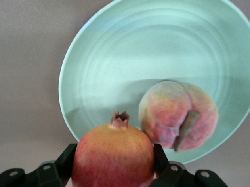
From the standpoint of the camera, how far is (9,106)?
0.20 m

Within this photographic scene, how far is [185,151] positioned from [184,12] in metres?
0.19

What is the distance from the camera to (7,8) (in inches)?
5.96

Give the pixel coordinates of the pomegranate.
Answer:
(112, 156)

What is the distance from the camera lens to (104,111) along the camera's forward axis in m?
0.20

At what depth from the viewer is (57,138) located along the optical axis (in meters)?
0.22

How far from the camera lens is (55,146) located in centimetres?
22.9

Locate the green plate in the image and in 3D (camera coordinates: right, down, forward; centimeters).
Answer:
[117,49], at (-0.8, -4.9, 17.1)

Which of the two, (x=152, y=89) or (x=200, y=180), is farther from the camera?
(x=152, y=89)

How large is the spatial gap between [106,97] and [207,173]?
132 millimetres

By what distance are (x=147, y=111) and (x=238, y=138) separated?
0.616 feet

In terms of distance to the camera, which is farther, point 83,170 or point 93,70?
point 93,70

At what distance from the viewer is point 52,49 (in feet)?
0.56

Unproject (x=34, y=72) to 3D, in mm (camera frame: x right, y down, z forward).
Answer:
(-106, -25, 180)

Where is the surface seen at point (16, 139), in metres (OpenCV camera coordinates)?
(-0.156, 0.066, 0.219)

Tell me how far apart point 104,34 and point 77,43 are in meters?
0.03

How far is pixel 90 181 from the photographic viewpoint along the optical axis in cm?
10.5

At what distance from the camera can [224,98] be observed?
19.8 centimetres

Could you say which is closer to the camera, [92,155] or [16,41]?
[92,155]
